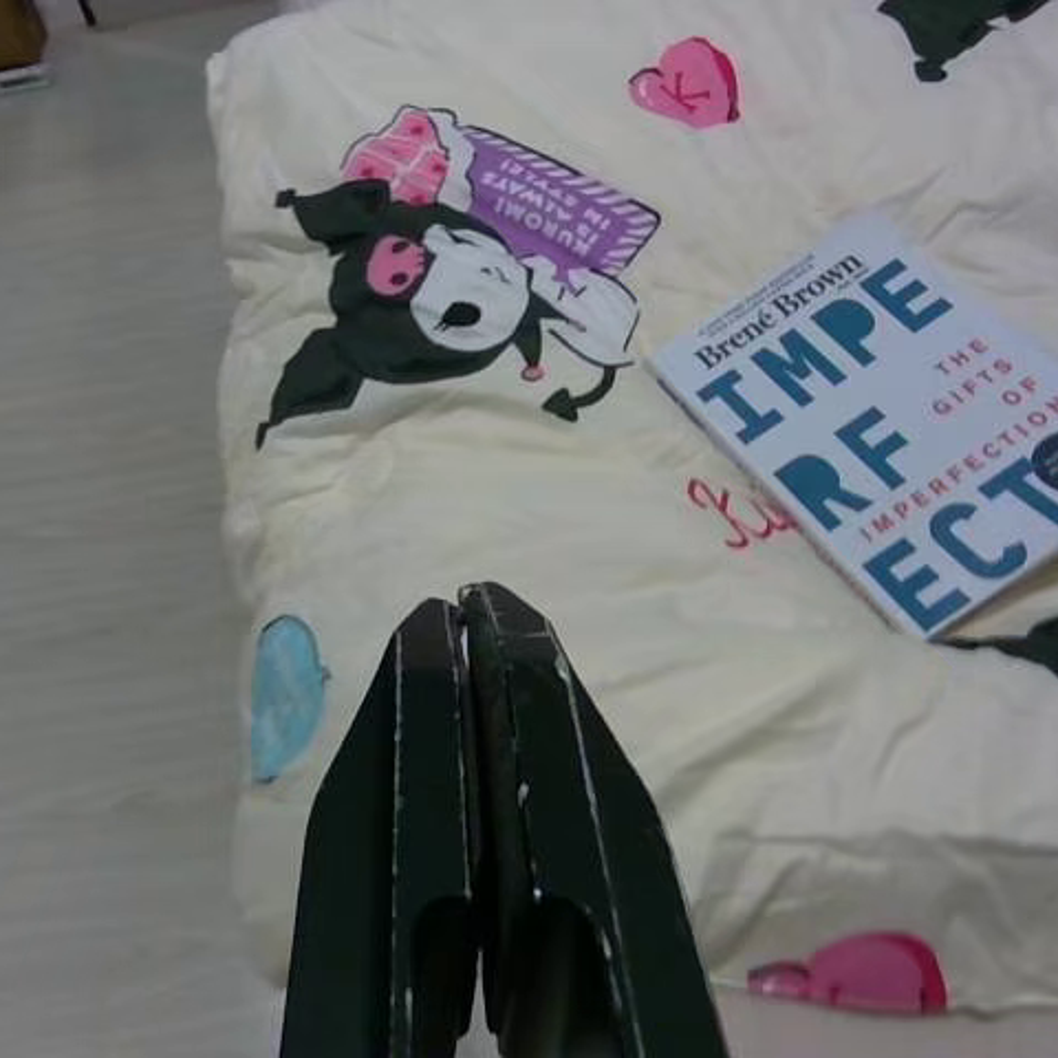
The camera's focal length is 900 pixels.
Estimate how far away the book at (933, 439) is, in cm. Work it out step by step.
True size ≈ 19.6 cm
Edge pixels: (773, 276), (1050, 558)
Apparent size = sqrt((1050 - 773)^2 + (558 - 276)^2) = 395 px
Distance = focal length * true size / apparent size = 900 * 19.6 / 395 = 44.7 cm
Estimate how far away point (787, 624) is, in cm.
38.4
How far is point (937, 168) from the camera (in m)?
0.533
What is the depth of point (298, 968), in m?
0.063
